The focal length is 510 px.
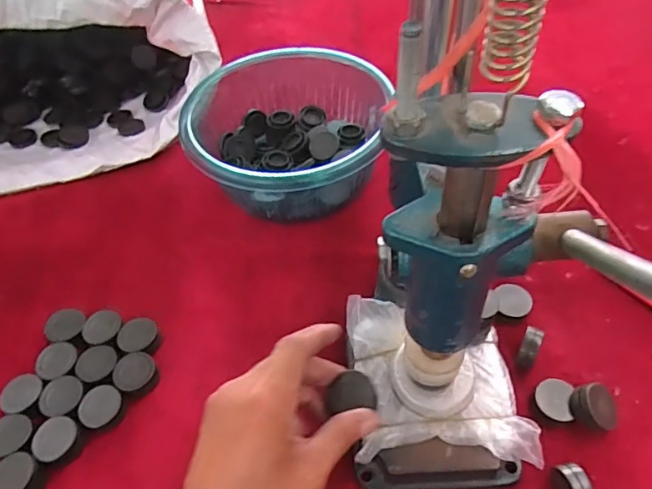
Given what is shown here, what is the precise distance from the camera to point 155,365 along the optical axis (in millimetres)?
421

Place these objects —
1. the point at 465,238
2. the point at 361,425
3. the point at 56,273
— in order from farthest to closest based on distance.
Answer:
the point at 56,273, the point at 361,425, the point at 465,238

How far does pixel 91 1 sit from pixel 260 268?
0.330 meters

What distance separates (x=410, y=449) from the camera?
1.141ft

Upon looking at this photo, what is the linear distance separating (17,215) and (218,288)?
26.3 centimetres

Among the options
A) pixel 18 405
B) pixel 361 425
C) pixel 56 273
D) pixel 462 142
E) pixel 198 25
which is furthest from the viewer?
pixel 198 25

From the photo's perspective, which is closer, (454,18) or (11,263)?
(11,263)

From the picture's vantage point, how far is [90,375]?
1.362 feet

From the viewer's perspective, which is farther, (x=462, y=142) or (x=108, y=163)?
(x=108, y=163)

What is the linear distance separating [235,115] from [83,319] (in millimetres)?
275

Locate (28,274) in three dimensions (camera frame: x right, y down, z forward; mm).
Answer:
(-286, 29, 494)

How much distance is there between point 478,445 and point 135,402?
26.1 cm

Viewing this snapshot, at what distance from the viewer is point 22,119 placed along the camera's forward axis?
0.650 m

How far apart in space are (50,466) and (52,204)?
0.304 m

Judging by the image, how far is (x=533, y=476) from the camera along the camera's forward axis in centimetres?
35.2

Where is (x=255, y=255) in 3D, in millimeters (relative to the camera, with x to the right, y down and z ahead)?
(-68, 11, 496)

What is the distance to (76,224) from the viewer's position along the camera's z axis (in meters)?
0.548

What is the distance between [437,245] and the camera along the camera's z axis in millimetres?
235

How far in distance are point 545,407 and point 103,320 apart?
0.367 metres

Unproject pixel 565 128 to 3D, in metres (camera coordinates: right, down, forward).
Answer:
(0.089, -0.043, 0.189)

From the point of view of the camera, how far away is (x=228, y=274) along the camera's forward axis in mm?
484

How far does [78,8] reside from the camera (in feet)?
1.732

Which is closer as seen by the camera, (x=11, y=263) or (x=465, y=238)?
(x=465, y=238)
